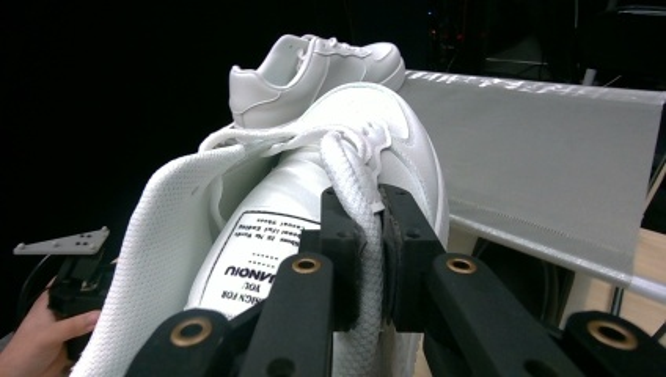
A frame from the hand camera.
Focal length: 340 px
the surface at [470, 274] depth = 2.6 inches
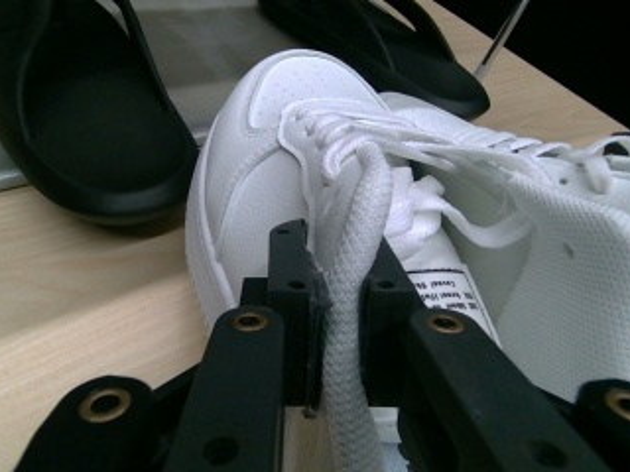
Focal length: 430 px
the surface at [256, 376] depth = 2.4 inches
